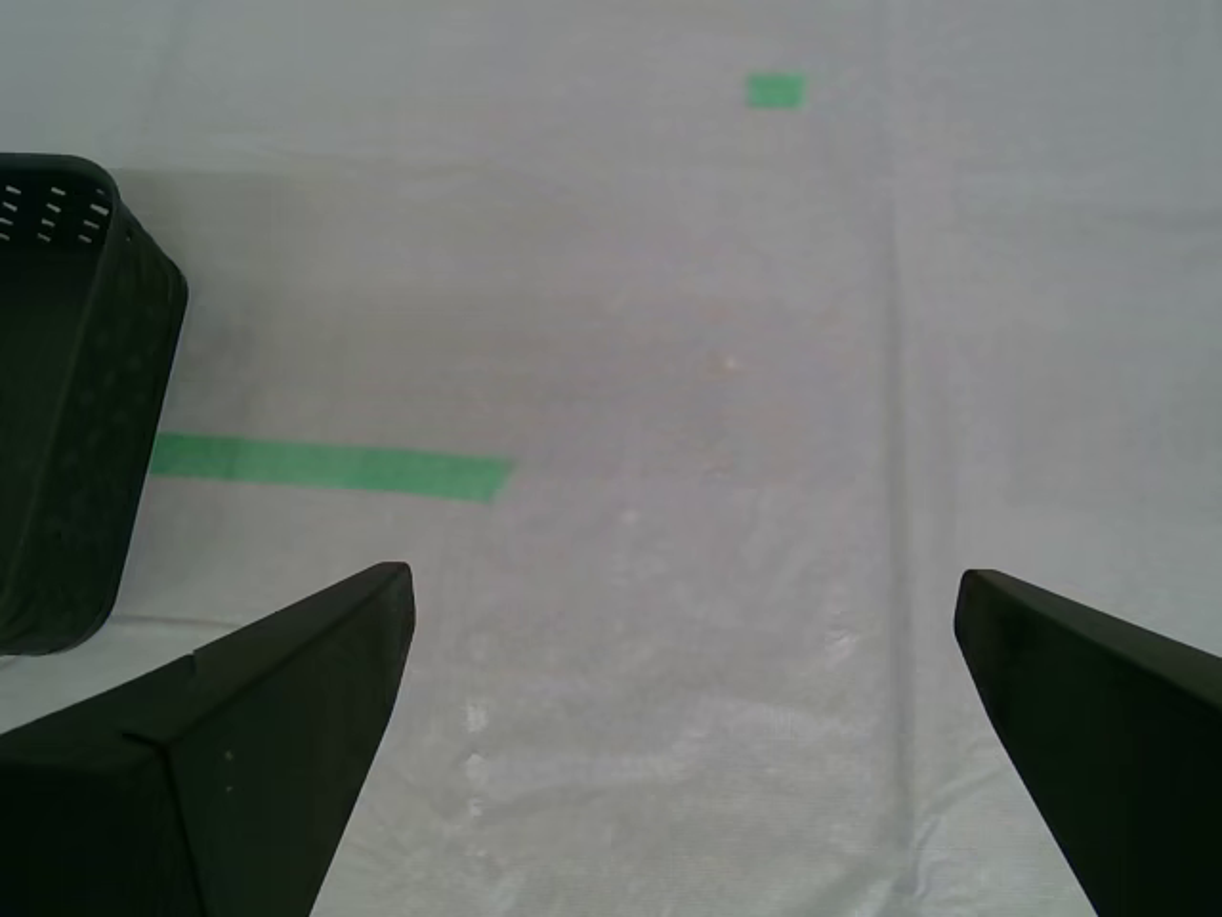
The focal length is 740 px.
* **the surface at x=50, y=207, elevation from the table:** 32 millimetres.
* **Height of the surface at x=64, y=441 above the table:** 53 millimetres.
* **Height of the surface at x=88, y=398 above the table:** 48 millimetres.
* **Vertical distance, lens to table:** 299 millimetres.
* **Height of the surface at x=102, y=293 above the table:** 55 millimetres.
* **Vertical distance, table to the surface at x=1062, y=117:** 0 millimetres.
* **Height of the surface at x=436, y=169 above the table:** 0 millimetres.
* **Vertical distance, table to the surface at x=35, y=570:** 49 millimetres.
